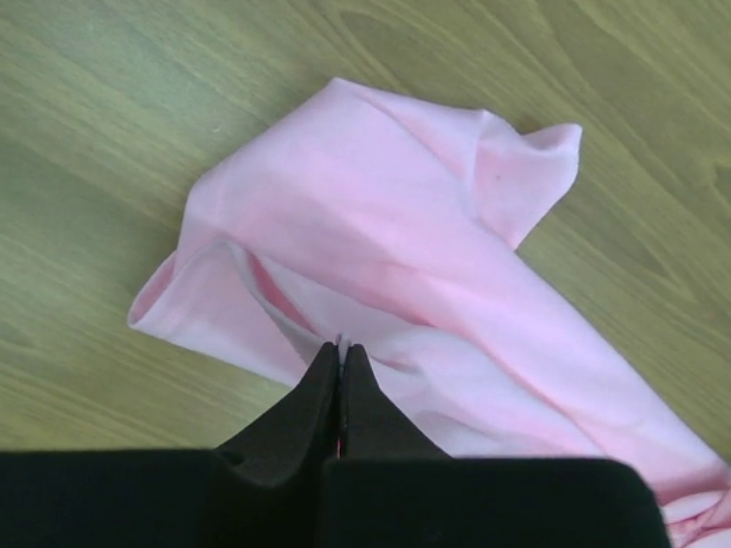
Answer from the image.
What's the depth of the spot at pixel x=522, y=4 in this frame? It's 11.3 in away.
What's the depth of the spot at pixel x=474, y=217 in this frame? It's 11.3 in away.
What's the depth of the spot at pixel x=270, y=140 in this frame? It's 10.0 in away.
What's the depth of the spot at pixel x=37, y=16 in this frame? It's 9.2 in away.
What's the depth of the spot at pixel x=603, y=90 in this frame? It's 12.2 in away.
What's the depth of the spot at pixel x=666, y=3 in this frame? It's 12.2 in away.
